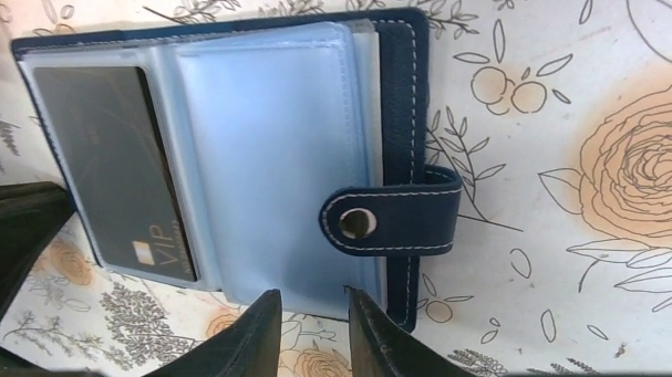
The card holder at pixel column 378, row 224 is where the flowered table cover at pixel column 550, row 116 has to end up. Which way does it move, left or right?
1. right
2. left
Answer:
2.
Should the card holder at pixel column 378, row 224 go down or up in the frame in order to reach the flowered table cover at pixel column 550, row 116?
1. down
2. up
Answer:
2.
